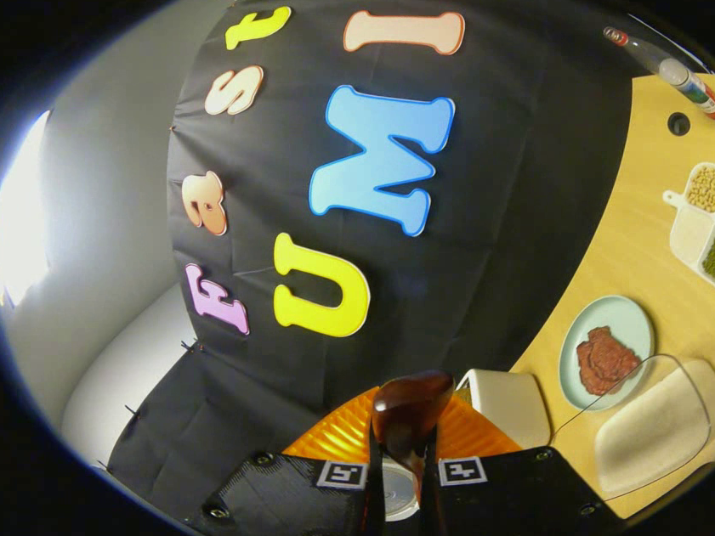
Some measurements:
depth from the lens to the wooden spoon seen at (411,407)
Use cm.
7.0 cm
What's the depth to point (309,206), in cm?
67.2 cm
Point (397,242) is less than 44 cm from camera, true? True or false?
False
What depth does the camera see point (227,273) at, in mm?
874 mm
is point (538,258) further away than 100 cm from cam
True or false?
False
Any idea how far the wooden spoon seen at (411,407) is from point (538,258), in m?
0.583 m
